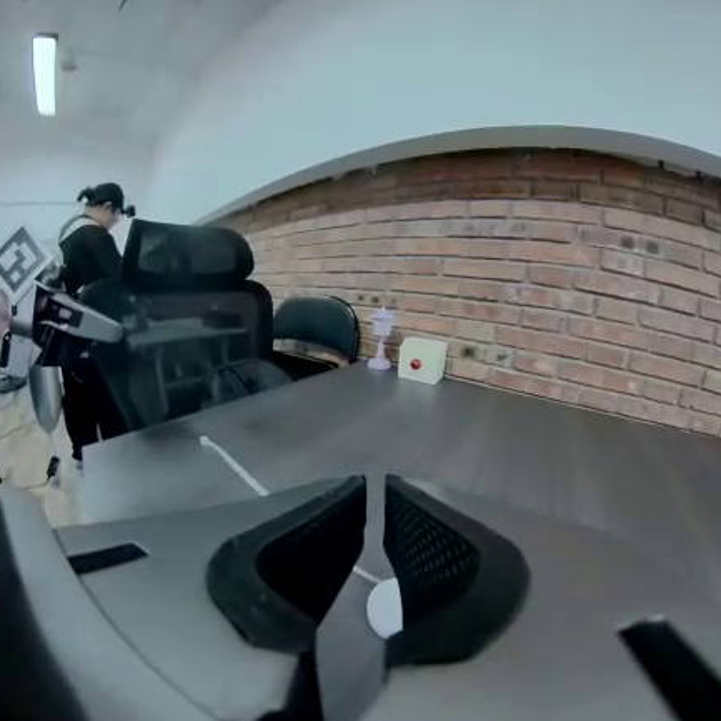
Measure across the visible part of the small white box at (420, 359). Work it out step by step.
Actual size ≈ 12.6 cm
Opposite edges: (400, 356), (444, 364)
Apparent size = √((444 - 400)² + (364 - 356)²) = 45 px
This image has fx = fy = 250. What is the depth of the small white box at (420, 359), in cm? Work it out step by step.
Distance from the camera = focal length × actual size / apparent size = 250 × 12.6 / 45 = 70.0 cm
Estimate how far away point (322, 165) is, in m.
0.782
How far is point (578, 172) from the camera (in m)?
0.489
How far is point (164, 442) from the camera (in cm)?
31.3
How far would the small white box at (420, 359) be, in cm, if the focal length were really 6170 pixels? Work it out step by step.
Distance from the camera = focal length × actual size / apparent size = 6170 × 12.6 / 45 = 1727.6 cm
